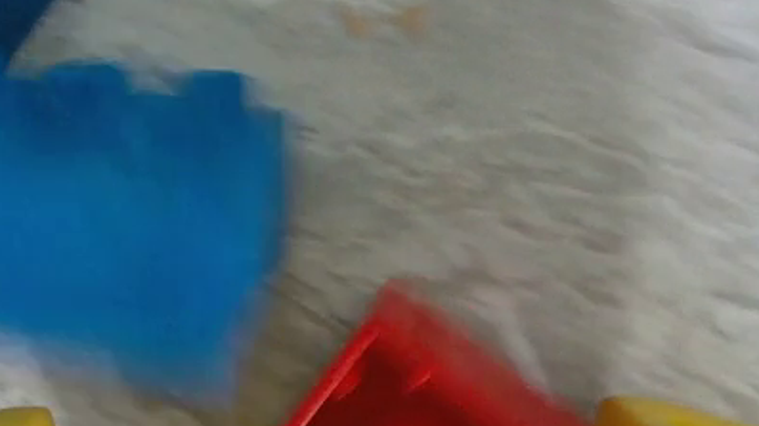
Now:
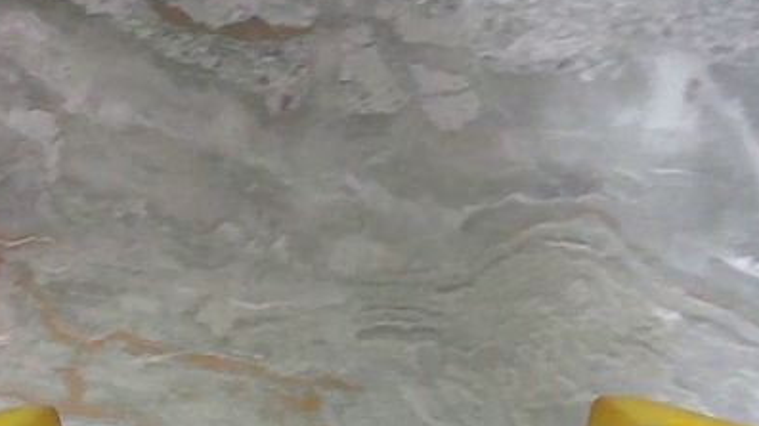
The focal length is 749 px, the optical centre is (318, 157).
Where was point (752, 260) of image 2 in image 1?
out of view
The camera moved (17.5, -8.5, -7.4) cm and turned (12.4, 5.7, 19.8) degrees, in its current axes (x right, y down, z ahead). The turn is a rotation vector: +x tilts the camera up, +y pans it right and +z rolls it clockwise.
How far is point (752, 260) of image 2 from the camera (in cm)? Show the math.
Same point in image 1: out of view, so can't triangulate
Depth by eye: about 15.0 cm
